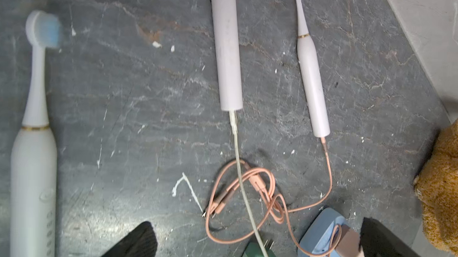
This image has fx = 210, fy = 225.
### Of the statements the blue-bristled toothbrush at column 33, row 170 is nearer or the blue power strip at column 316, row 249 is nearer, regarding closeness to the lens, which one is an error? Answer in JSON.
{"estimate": "the blue power strip is nearer"}

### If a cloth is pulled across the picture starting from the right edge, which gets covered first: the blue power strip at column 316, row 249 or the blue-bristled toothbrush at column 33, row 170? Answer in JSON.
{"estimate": "the blue power strip"}

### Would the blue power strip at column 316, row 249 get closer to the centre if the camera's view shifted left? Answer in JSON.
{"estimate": "no"}

